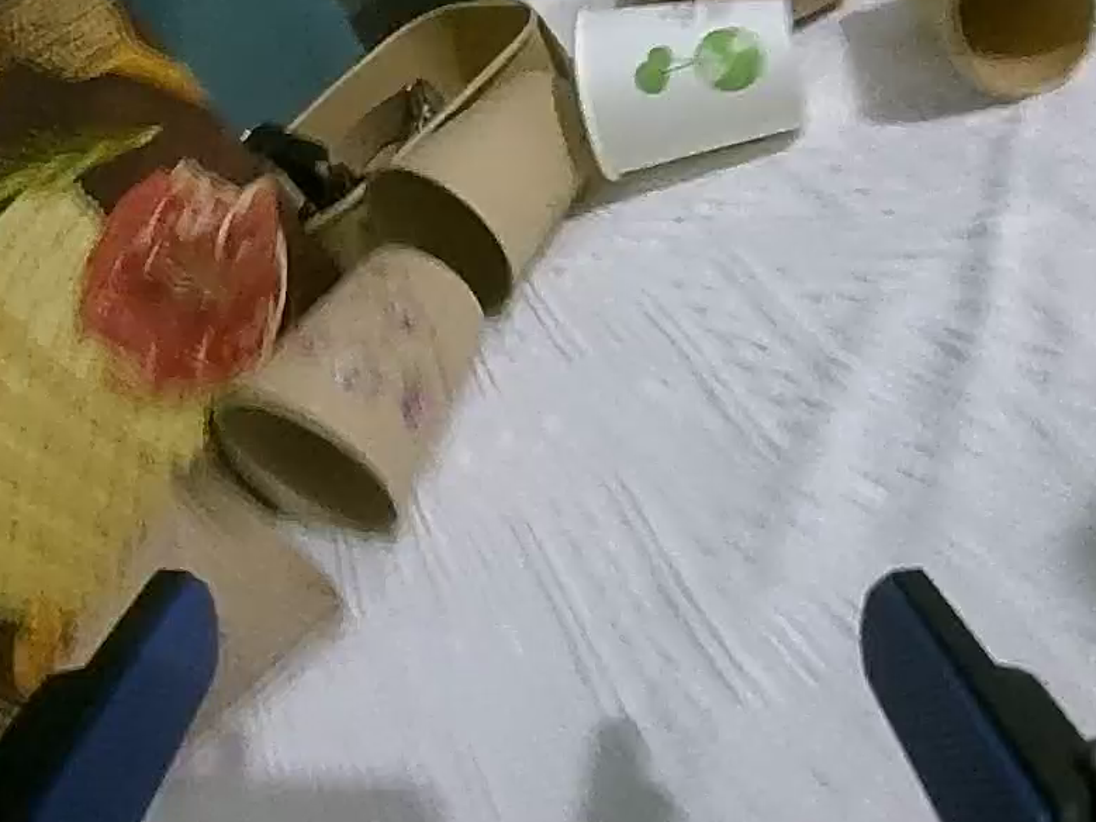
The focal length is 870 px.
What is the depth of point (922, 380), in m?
0.23
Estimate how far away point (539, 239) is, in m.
0.34
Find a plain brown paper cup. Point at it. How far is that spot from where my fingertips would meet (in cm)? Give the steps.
Where the fingertips would meet: pixel (533, 564), depth ≈ 13.1 cm
Plain brown paper cup: pixel (479, 196), depth ≈ 31.2 cm
Forward = object depth - fingertip depth = 31.2 - 13.1 = 18.1 cm
Right of the fingertips ≈ -2.0 cm
Down from the fingertips ≈ -8.7 cm
Total distance = sqrt(forward^2 + right^2 + down^2) = sqrt(18.1^2 + (-2.0)^2 + (-8.7)^2) = 20.2 cm
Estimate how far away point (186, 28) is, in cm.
36.8
